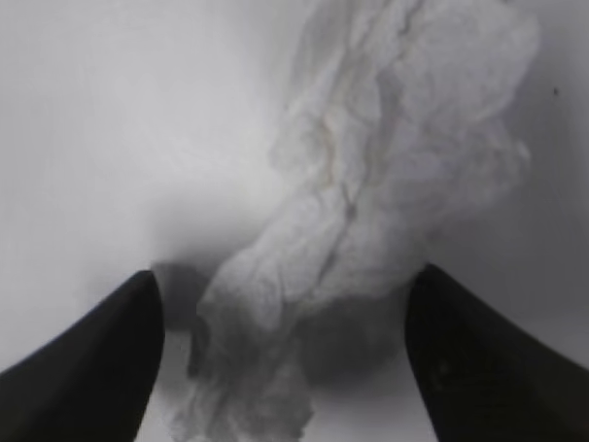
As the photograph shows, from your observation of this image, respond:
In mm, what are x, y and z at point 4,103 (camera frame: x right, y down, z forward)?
(-66, -27, 109)

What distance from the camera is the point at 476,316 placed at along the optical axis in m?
0.094

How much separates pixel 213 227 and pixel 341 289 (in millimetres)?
34

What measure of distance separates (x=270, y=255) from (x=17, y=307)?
6.7 centimetres

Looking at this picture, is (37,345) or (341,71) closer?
(341,71)

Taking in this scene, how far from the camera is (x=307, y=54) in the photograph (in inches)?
4.10

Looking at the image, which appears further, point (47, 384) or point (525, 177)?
point (525, 177)

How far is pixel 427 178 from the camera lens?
0.107 m

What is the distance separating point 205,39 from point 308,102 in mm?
27

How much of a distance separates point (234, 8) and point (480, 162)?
0.210ft

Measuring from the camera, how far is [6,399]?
0.069 m

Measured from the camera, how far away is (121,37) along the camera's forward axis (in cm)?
10.5

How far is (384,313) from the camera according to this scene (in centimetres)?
12.0

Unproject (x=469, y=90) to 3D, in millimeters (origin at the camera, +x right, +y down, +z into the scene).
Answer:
(38, -29, 105)

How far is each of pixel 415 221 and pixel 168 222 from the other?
0.059 m

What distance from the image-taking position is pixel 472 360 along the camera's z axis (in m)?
0.086

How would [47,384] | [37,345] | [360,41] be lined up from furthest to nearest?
[37,345], [360,41], [47,384]

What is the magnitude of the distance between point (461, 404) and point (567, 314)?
0.046 meters

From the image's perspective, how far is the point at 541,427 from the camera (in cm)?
6.4

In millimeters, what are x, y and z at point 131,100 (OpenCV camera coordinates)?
(-37, -27, 108)

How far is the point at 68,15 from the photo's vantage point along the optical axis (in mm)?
104

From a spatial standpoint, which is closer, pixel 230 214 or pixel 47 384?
pixel 47 384

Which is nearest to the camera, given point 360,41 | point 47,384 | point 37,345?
point 47,384
